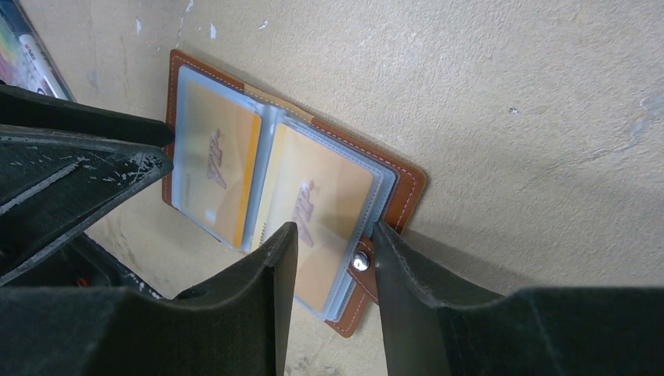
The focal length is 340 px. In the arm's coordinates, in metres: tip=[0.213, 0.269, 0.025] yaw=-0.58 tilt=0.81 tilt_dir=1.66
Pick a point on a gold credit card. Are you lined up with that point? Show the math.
Gold credit card: pixel (316, 187)
Going straight down, the gripper lands at: (342, 224)
Offset right in the image ≈ -0.013 m
Offset up in the image ≈ 0.015 m
Image right, in the arm's axes = (cos(yaw), sin(yaw)) = (cos(-0.58), sin(-0.58)) = (0.836, -0.548)
Image up, in the arm's axes = (-sin(yaw), cos(yaw)) = (0.548, 0.836)
Move = offset right × image right + offset up × image up = -0.013 × (0.836, -0.548) + 0.015 × (0.548, 0.836) = (-0.003, 0.020) m
Goal = tip + move = (0.213, 0.269) + (-0.003, 0.020) = (0.210, 0.289) m
Length of the move = √((-0.003)² + 0.020²) = 0.02022 m
Lined up (within 0.02 m)? 0.02022 ≥ 0.02, so no
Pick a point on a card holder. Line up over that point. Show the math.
Card holder: pixel (272, 168)
Going straight down, the gripper lands at: (342, 224)
Offset right in the image ≈ -0.040 m
Offset up in the image ≈ 0.021 m
Image right, in the arm's axes = (cos(yaw), sin(yaw)) = (cos(-0.58), sin(-0.58)) = (0.836, -0.548)
Image up, in the arm's axes = (-sin(yaw), cos(yaw)) = (0.548, 0.836)
Move = offset right × image right + offset up × image up = -0.040 × (0.836, -0.548) + 0.021 × (0.548, 0.836) = (-0.022, 0.039) m
Goal = tip + move = (0.213, 0.269) + (-0.022, 0.039) = (0.191, 0.308) m
Length of the move = √((-0.022)² + 0.039²) = 0.045 m
Lined up to begin with (within 0.02 m)? 0.045 ≥ 0.02, so no
